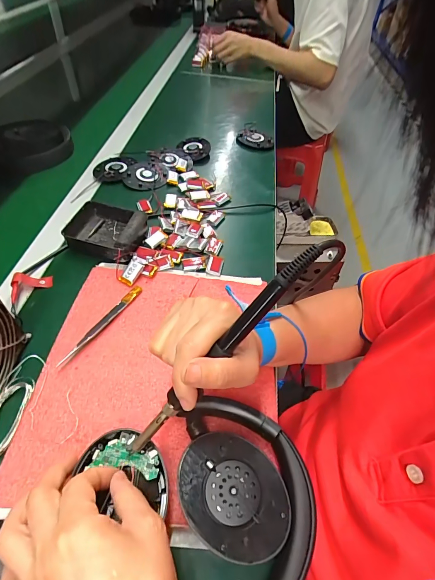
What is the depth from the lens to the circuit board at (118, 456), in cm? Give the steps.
Opposite edges: (92, 456), (159, 468)
Real size across the view ≈ 5.4 cm
Size in pixels = √((159 − 92)² + (468 − 456)²) = 68 px
Focal length ≈ 320 px
Depth = focal length × real size ÷ size in pixels = 320 × 5.4 ÷ 68 = 25.4 cm
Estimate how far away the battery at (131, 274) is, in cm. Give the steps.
Opposite edges: (140, 260), (123, 284)
Real size across the view ≈ 3.6 cm
Size in pixels = √((140 − 123)² + (284 − 260)²) = 29 px
Depth = focal length × real size ÷ size in pixels = 320 × 3.6 ÷ 29 = 39.7 cm
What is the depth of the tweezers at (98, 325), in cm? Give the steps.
Opposite edges: (57, 367), (140, 287)
Real size across the view ≈ 12.8 cm
Size in pixels = √((140 − 57)² + (367 − 287)²) = 115 px
Depth = focal length × real size ÷ size in pixels = 320 × 12.8 ÷ 115 = 35.6 cm
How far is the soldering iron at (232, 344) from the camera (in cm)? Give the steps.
Opposite edges: (129, 447), (343, 244)
Real size across the view ≈ 20.8 cm
Size in pixels = √((343 − 129)² + (447 − 244)²) = 295 px
Depth = focal length × real size ÷ size in pixels = 320 × 20.8 ÷ 295 = 22.6 cm
